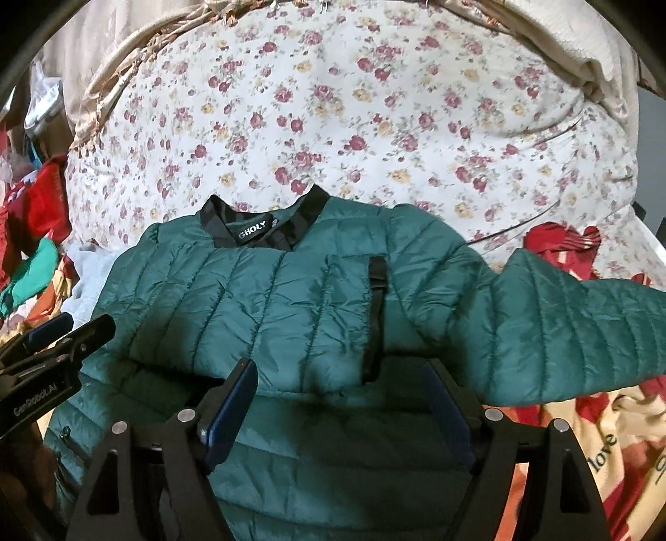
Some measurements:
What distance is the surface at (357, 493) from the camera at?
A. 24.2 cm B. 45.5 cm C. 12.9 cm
C. 12.9 cm

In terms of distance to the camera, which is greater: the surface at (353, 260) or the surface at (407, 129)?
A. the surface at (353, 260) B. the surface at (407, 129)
B. the surface at (407, 129)

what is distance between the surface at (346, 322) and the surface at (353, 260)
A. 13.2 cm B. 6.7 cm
B. 6.7 cm

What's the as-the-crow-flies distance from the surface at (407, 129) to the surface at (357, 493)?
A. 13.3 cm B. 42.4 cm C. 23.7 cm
B. 42.4 cm

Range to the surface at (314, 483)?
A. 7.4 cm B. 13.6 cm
B. 13.6 cm

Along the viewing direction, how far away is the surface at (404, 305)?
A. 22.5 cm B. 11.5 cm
A. 22.5 cm

